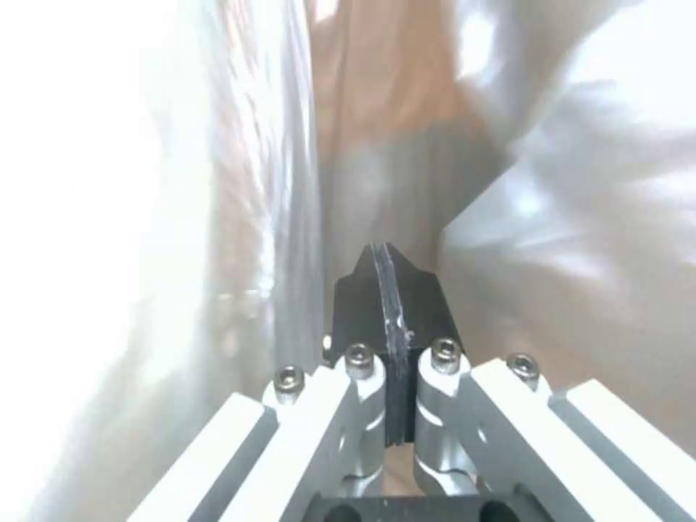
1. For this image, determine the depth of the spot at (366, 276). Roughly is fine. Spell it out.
five inches
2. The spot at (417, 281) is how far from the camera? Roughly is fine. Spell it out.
five inches
